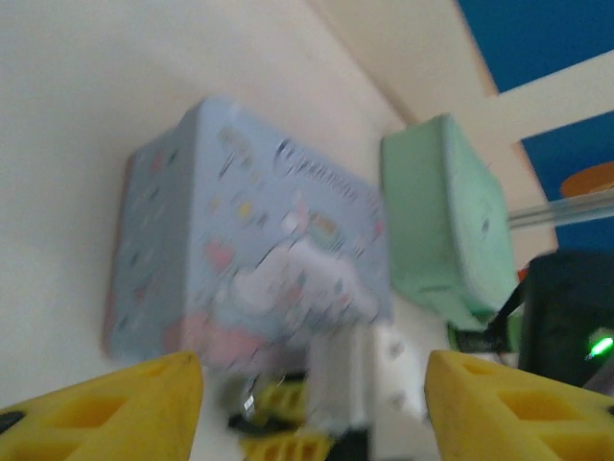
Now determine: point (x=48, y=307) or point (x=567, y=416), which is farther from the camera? point (x=48, y=307)
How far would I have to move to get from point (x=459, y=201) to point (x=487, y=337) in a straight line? roughly 218 millimetres
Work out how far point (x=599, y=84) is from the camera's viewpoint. roughly 536 millimetres
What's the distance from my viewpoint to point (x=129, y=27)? roughly 242 millimetres
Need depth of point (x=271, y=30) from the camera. roughly 367 millimetres
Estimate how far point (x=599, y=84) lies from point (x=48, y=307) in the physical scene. roughly 694 millimetres
